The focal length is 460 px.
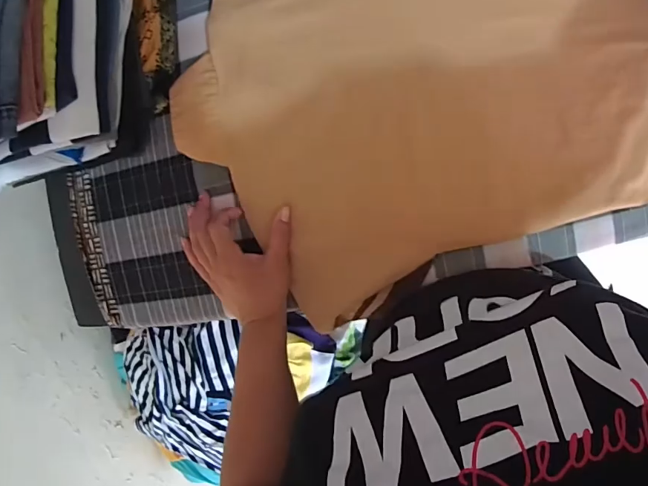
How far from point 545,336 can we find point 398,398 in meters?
0.101

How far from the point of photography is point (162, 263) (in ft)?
1.768

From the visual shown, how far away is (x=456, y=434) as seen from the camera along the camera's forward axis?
0.233 m

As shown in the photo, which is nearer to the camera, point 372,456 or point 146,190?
point 372,456

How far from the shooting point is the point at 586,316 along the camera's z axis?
24.9cm

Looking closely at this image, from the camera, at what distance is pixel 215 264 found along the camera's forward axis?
0.473 meters

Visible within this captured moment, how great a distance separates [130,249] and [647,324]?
54.7 centimetres

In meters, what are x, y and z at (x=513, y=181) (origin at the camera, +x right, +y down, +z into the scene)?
(0.190, -0.061, 0.430)

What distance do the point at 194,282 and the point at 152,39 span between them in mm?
286

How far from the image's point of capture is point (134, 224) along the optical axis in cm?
53.9

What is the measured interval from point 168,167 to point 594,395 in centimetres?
47.8

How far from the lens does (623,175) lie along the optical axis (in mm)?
398

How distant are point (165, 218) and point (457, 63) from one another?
375 mm

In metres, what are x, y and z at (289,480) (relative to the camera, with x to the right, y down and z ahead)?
(-0.033, 0.166, 0.291)

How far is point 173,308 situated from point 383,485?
1.276 feet

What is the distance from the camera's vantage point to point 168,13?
474 mm

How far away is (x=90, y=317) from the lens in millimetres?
582

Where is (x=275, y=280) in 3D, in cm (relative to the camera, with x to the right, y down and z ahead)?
(-5.1, 3.9, 47.9)

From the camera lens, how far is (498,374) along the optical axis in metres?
0.253
